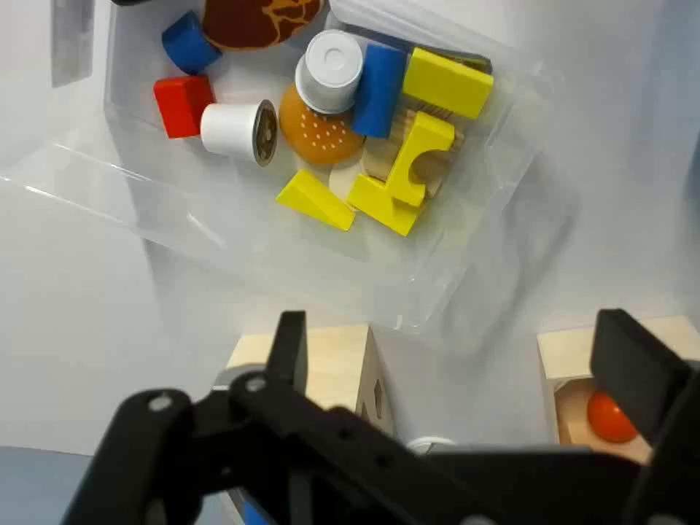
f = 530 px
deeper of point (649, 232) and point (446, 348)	Point (446, 348)
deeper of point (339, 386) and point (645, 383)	Point (339, 386)
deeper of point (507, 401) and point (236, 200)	Point (507, 401)
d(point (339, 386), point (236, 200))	18.8cm
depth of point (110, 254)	53.2cm
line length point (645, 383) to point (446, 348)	41.2cm
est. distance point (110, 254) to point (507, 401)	43.5cm
